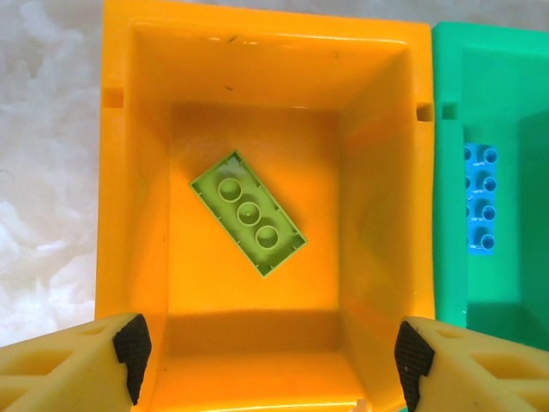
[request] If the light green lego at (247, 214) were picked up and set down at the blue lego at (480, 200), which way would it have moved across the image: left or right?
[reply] Right
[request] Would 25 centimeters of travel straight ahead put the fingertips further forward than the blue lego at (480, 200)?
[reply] Yes
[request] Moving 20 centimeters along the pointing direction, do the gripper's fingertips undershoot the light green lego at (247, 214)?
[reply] No
